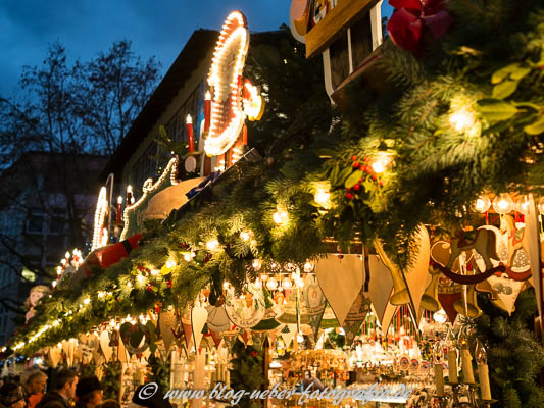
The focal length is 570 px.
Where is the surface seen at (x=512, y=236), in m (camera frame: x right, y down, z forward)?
(1.68, 0.22, 4.01)

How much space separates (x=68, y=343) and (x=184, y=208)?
13.2m

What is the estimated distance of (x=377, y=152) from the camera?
2300 mm

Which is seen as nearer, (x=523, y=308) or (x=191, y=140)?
(x=523, y=308)

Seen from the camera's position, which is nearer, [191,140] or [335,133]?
[335,133]

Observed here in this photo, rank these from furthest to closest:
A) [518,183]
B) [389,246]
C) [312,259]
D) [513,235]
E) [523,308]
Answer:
1. [523,308]
2. [513,235]
3. [312,259]
4. [389,246]
5. [518,183]

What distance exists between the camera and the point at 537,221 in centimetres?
283

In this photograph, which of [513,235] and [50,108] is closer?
[513,235]

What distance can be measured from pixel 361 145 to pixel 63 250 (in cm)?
3189

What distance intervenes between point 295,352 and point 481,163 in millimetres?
7696

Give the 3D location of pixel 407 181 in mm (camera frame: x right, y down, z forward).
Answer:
(558, -94, 2360)

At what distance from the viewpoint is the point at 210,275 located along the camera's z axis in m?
4.44

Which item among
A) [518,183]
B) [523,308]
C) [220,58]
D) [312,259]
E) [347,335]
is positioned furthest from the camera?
[220,58]

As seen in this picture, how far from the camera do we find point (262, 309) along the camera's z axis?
6.08 meters

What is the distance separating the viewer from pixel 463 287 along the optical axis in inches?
190

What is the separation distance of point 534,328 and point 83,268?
21.1ft

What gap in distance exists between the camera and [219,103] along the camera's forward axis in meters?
8.92

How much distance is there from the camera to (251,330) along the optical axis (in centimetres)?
688

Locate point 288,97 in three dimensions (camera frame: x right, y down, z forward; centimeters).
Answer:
(27, -174, 939)

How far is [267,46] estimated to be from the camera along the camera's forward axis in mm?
13039

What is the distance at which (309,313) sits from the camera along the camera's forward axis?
5.45 meters

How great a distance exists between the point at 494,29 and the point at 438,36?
242 millimetres

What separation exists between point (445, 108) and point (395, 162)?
1.23ft
